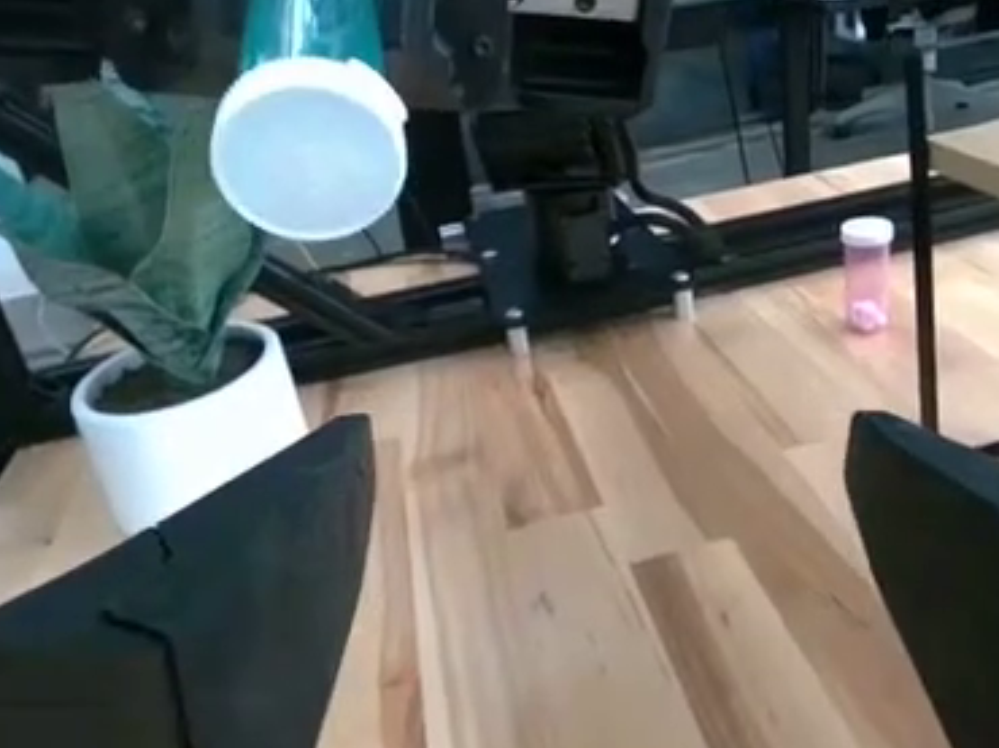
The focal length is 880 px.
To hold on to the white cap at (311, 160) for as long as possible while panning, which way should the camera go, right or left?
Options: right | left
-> left
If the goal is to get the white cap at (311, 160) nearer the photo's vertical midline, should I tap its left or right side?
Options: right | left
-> left
